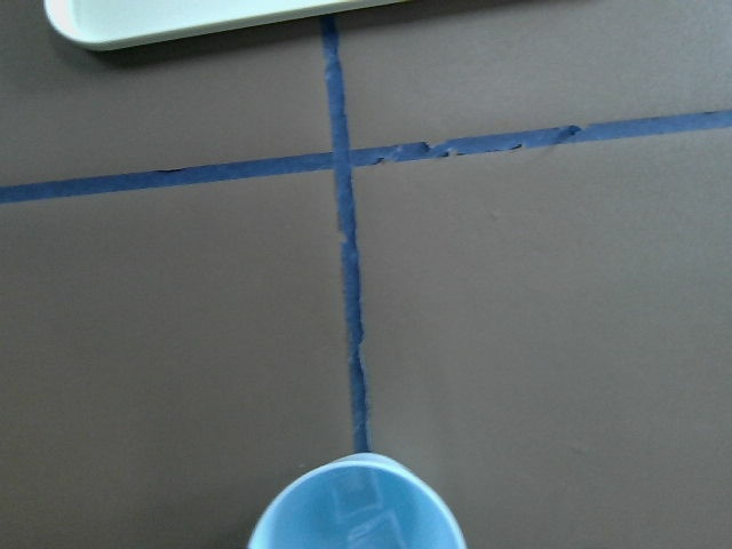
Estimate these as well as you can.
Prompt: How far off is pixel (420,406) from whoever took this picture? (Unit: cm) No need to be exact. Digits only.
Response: 27

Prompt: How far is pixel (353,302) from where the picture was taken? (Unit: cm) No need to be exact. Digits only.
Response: 28

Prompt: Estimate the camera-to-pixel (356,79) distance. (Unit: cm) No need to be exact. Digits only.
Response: 30

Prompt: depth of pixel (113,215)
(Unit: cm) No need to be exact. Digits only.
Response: 29

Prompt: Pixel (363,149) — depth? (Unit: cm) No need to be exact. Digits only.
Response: 29

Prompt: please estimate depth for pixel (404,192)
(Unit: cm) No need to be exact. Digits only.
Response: 29

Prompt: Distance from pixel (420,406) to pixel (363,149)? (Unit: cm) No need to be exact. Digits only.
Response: 14

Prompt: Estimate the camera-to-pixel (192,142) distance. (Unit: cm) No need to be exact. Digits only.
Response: 30

